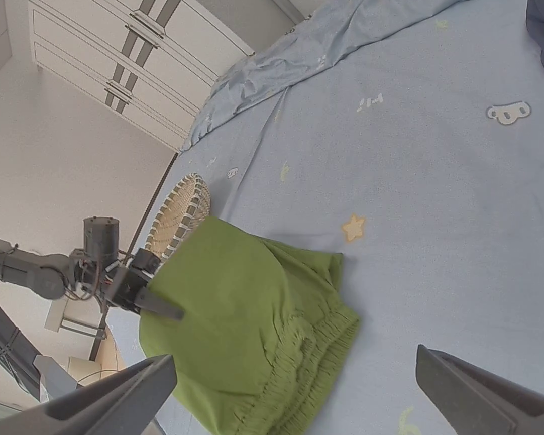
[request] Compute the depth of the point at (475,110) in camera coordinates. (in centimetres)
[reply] It's 25.4 cm away.
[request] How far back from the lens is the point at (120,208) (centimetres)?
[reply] That's 306.9 cm.
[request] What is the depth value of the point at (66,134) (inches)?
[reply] Roughly 103.2 in.
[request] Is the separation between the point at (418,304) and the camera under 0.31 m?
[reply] yes
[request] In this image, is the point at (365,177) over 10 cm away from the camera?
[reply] yes
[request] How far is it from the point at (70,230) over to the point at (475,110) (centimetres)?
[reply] The distance is about 360.0 cm.
